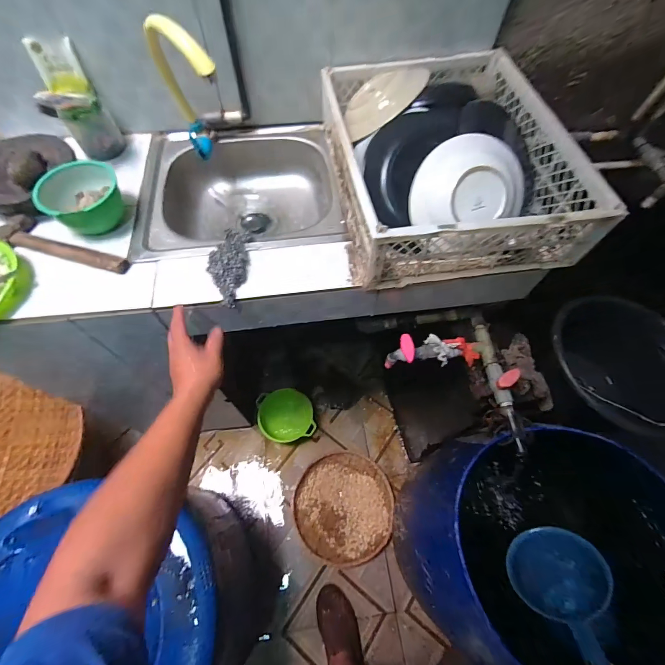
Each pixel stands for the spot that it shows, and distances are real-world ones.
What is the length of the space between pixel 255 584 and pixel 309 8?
5.041ft

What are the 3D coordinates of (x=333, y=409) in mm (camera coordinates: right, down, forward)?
(6, 325, 1409)

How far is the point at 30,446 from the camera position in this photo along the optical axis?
1054mm

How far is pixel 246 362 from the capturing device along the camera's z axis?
1.468 meters

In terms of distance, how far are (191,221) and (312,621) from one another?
124.4 cm

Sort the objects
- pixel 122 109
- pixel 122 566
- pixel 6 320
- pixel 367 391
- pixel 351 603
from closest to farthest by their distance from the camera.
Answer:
pixel 122 566, pixel 6 320, pixel 122 109, pixel 351 603, pixel 367 391

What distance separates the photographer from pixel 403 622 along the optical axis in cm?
107.2

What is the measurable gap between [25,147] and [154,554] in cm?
81.6

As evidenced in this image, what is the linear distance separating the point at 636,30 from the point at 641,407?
83.2 centimetres

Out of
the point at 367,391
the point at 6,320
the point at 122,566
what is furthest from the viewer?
the point at 367,391

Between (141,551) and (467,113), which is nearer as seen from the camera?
(141,551)

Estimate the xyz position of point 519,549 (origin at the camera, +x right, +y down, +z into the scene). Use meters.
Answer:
(0.329, 0.382, 0.589)

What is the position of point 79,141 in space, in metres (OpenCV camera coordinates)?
(-0.548, -0.412, 0.725)

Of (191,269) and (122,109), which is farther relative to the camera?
(122,109)

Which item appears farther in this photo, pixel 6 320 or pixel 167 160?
pixel 167 160

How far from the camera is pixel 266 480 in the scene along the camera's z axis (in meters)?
1.309

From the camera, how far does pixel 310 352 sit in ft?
5.022

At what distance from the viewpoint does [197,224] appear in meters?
0.782

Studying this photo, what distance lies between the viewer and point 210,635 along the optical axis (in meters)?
0.607

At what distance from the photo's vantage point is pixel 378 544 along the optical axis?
117.1 cm

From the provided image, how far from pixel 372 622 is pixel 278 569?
34.1 centimetres

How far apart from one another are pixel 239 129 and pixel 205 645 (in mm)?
1063

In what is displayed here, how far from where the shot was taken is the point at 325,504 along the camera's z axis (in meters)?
1.231
